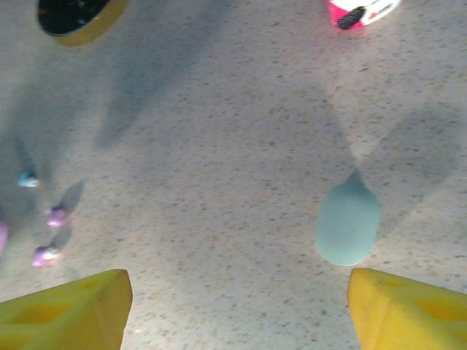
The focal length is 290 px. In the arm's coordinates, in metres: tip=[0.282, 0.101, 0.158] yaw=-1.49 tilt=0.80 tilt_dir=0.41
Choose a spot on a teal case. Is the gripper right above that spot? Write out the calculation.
Teal case: pixel (349, 222)
Spot straight below the gripper: (298, 270)
Offset right in the image ≈ 0.041 m
Offset up in the image ≈ 0.035 m
Image right, in the arm's axes = (cos(yaw), sin(yaw)) = (cos(-1.49), sin(-1.49)) = (0.081, -0.997)
Image up, in the arm's axes = (-sin(yaw), cos(yaw)) = (0.997, 0.081)
Move = offset right * image right + offset up * image up = 0.041 * (0.081, -0.997) + 0.035 * (0.997, 0.081) = (0.038, -0.038) m
Target = tip + move = (0.282, 0.101) + (0.038, -0.038) = (0.320, 0.063) m
Distance to move = sqrt(0.038^2 + (-0.038)^2) = 0.054 m
Lined up (within 0.02 m)? 0.054 >= 0.02, so no
